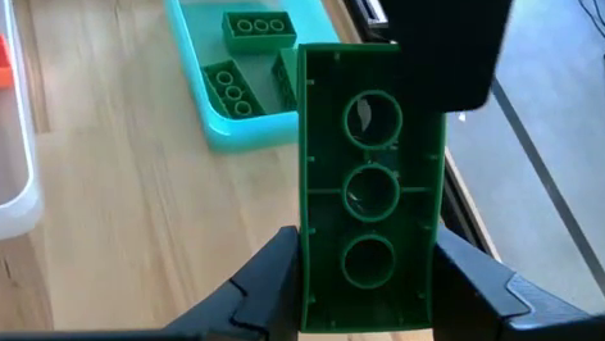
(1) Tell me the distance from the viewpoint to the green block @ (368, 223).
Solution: Approx. 9.4 cm.
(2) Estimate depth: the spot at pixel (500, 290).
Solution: Approx. 6.8 cm.
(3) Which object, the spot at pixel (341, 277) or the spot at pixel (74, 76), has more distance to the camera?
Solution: The spot at pixel (74, 76).
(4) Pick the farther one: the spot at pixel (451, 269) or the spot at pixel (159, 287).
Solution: The spot at pixel (159, 287).
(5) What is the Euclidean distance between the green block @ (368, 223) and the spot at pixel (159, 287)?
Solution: Approx. 23.7 cm.
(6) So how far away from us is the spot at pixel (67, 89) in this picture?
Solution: Approx. 33.3 cm.
